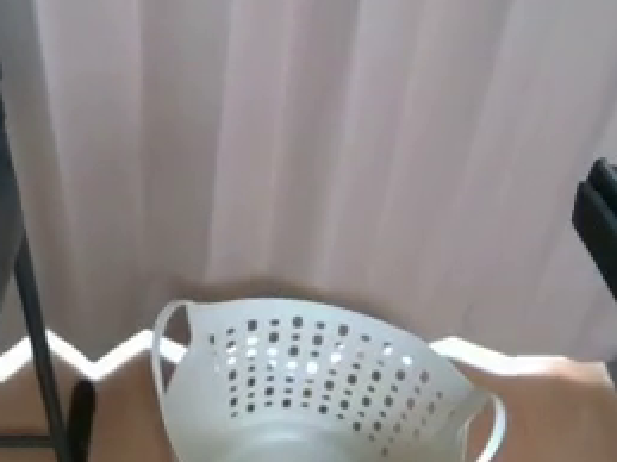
(1) Between the spot at pixel <44, 396> and the spot at pixel <482, 275>, which is further from where the shot was taken?
Solution: spot at pixel <482, 275>
(2) Between the spot at pixel <210, 382> and the spot at pixel <477, 98>, how far is it? [m] Leave out the unit.
Solution: 0.576
(3) If I drew a straight line from the spot at pixel <129, 296> to the spot at pixel <408, 101>, how long would it be? [m] Leave out the unit.
Solution: 0.620
(4) What distance separates the spot at pixel <482, 275> from the spot at pixel <44, 396>? [m] Leave out the unit.
Solution: 0.784
(5) Depth of the spot at pixel <129, 296> from the viewer? [m] Leave out the unit.
Solution: 1.377
(6) Range to the spot at pixel <477, 98>? [m] Leave out the unit.
Solution: 1.116
